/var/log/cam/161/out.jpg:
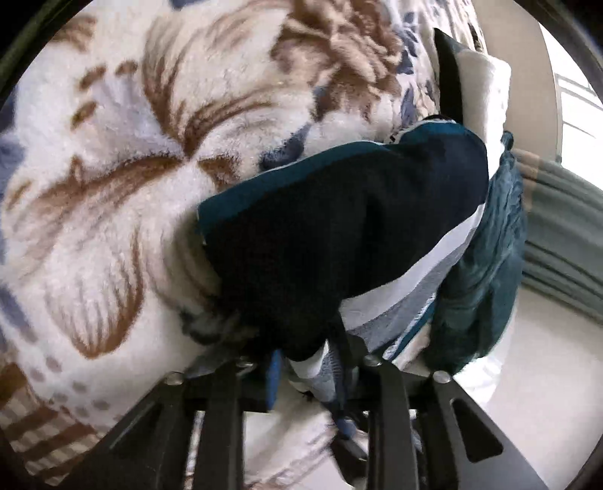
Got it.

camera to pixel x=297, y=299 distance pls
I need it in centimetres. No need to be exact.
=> Depth: 9cm.
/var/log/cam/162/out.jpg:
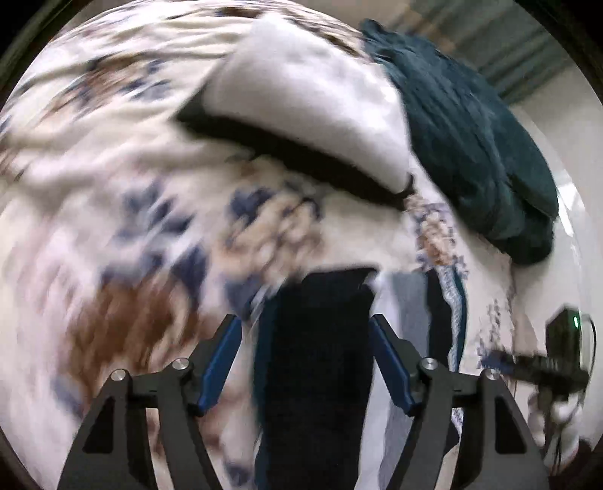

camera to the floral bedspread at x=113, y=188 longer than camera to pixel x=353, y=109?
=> nope
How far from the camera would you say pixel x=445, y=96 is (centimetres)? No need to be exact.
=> It's about 38cm away.
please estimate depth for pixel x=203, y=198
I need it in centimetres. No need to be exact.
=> That's 18cm.
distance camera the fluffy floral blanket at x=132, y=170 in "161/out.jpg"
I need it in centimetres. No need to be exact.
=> Around 6cm.
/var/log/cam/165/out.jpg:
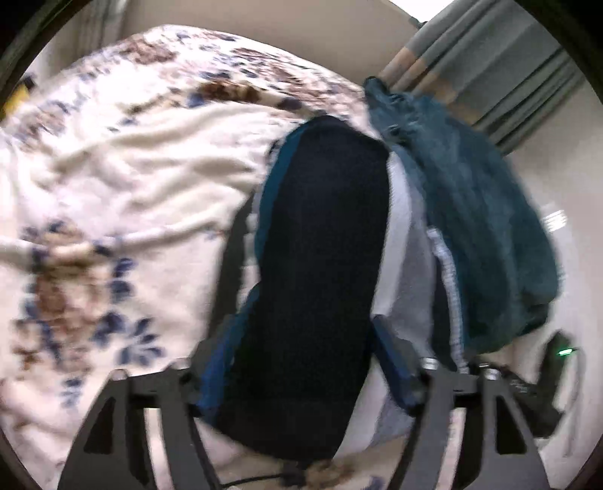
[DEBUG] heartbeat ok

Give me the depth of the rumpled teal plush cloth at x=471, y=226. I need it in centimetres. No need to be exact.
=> Roughly 39cm from the viewpoint.
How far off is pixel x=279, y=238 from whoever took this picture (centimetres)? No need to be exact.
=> Around 12cm.
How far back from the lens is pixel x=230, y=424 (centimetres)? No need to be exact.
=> Looks like 9cm.
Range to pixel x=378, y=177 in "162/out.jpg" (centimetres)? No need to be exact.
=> Around 25cm.
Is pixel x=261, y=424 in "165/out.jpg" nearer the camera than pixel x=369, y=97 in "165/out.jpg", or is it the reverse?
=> Pixel x=261, y=424 in "165/out.jpg" is the nearer one.
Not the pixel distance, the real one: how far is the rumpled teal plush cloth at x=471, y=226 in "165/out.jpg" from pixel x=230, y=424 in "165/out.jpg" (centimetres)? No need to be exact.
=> Around 52cm.
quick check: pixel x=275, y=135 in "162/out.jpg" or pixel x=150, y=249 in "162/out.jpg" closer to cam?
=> Closer: pixel x=150, y=249 in "162/out.jpg"
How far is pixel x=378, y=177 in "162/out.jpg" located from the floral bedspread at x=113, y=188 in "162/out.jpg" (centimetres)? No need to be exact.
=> They're about 27cm apart.
